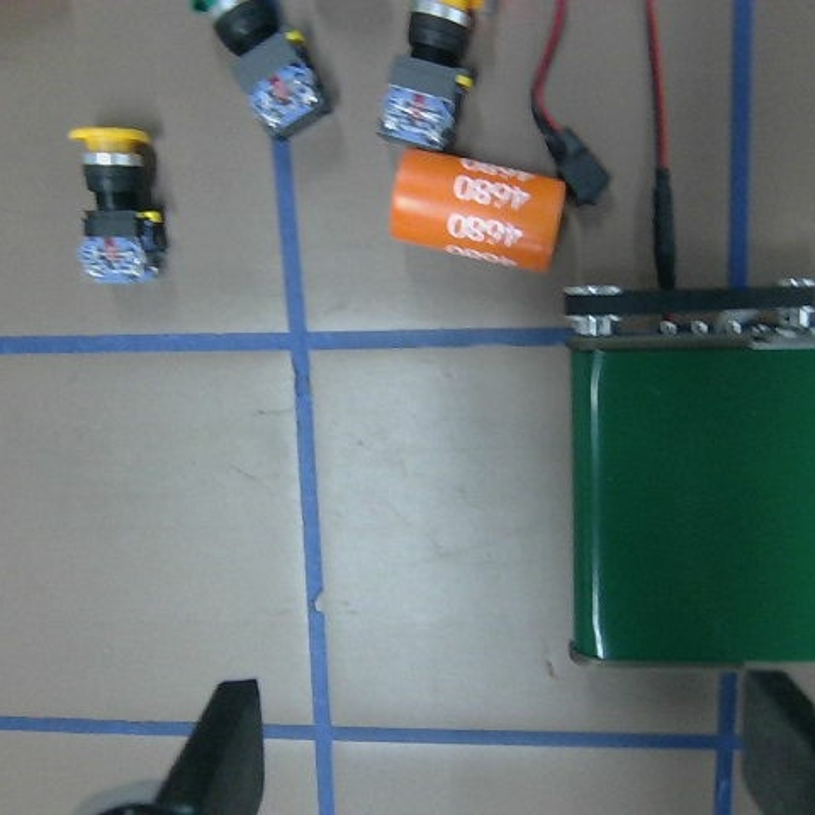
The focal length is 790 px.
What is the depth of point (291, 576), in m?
0.465
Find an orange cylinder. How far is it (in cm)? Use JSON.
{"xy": [466, 207], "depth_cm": 37.5}
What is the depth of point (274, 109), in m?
0.390
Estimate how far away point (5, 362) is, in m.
0.453
